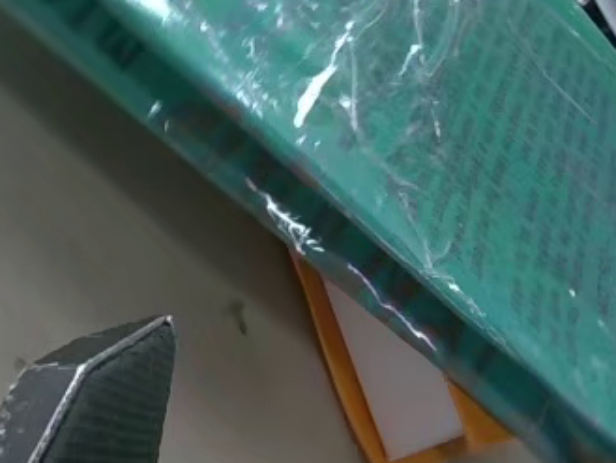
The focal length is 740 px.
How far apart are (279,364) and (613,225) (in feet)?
0.356

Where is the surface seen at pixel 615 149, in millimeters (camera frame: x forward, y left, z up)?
(249, -105, 28)

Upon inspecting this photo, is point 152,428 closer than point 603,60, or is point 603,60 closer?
point 152,428

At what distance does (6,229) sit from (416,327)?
86mm

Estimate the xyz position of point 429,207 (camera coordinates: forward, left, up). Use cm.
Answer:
(15.7, -2.6, 0.5)

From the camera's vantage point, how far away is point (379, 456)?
18.9 cm

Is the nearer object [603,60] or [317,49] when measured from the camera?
[317,49]

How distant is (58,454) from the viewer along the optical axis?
66mm

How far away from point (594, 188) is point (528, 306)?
0.077m

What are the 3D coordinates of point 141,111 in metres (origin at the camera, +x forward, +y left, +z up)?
(0.141, 0.030, 0.022)

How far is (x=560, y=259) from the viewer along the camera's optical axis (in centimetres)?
18.3

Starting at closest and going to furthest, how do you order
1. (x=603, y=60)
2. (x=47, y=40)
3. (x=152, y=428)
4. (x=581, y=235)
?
(x=152, y=428) < (x=47, y=40) < (x=581, y=235) < (x=603, y=60)

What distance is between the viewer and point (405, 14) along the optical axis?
191mm

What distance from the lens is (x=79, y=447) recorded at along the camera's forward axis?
0.071m

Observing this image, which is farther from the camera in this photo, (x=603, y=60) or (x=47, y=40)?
(x=603, y=60)

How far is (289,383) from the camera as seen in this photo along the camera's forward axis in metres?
0.187

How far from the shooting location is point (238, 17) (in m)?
0.149

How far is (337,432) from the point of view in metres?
0.190

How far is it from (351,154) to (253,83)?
24mm

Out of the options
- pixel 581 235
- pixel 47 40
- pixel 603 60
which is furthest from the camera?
pixel 603 60

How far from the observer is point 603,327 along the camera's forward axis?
0.180 metres

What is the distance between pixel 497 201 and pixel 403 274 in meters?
0.043

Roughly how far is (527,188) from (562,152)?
35 millimetres
